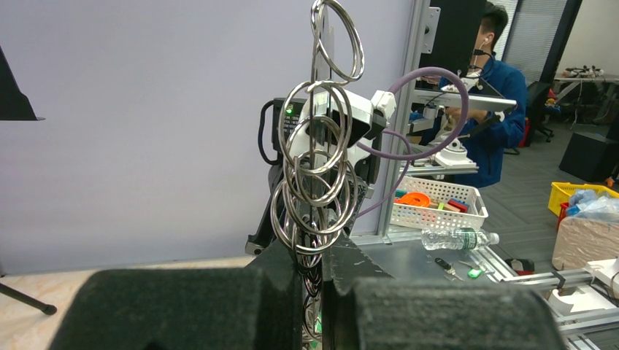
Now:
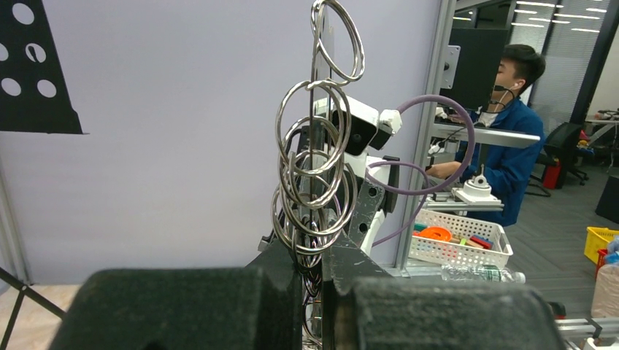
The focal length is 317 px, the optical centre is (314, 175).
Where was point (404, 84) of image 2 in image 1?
[384, 50]
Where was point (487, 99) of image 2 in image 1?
[466, 64]
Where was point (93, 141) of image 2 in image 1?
[53, 126]
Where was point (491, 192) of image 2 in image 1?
[467, 156]
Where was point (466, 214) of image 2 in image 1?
[443, 177]
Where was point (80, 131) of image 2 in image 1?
[33, 117]
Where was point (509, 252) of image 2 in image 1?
[485, 214]
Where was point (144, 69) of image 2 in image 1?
[101, 40]
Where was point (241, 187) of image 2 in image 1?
[220, 164]
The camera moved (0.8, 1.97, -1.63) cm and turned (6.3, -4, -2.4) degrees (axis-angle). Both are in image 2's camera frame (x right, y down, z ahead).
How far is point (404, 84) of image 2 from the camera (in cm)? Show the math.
Same point in image 1: (384, 50)
Lens distortion: small
With the camera's turn undone = (384, 50) rotated by (-6.3, 4, 2.4) degrees = (409, 90)
Shift in y = 90 - 84 = 6 px, too small to triangulate
Depth ≈ 77.9 cm
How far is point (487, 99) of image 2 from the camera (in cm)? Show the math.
Same point in image 1: (466, 64)
Lens distortion: small
With the camera's turn undone = (466, 64) rotated by (-6.3, 4, 2.4) degrees = (493, 105)
Shift in x = 493 - 487 = 6 px, too small to triangulate
Depth ≈ 85.6 cm
